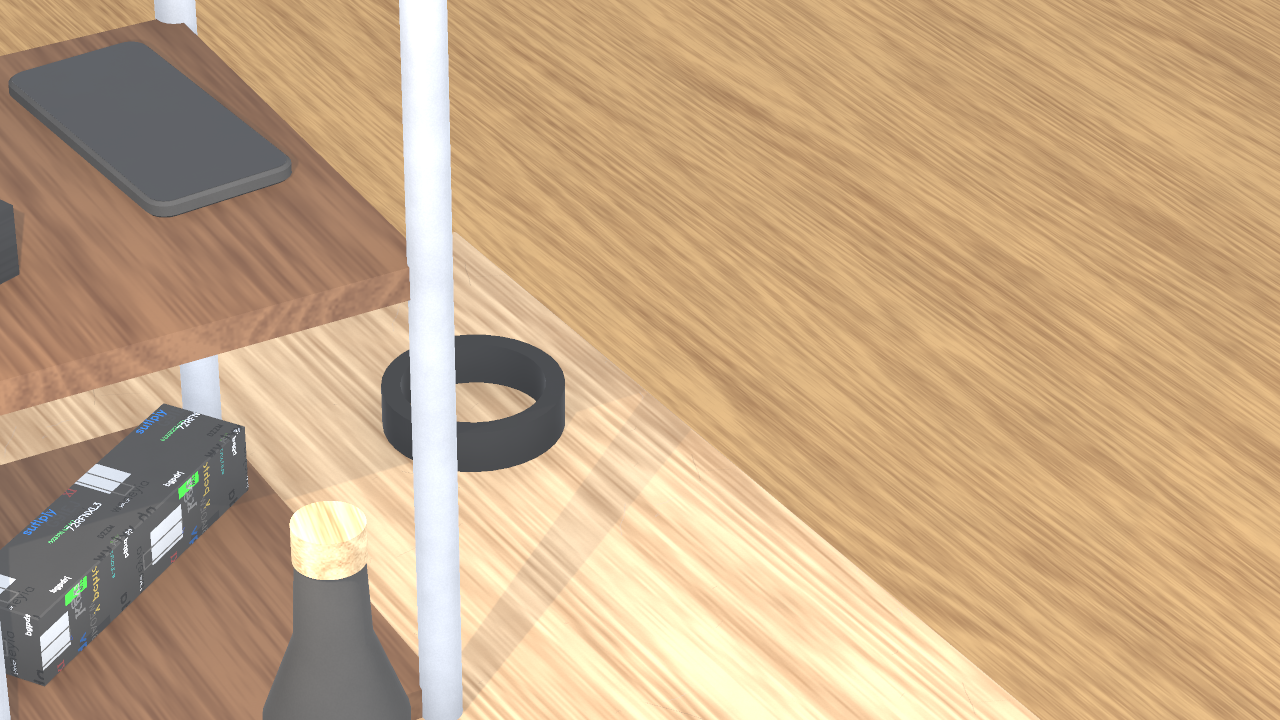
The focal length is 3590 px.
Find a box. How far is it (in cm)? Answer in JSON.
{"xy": [114, 536], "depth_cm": 169.8}
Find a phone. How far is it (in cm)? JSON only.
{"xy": [149, 129], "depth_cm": 162.9}
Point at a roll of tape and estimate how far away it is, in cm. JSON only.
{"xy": [494, 435], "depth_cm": 183.7}
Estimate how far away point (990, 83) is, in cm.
363.8
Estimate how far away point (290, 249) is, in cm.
155.5
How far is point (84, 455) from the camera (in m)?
1.83
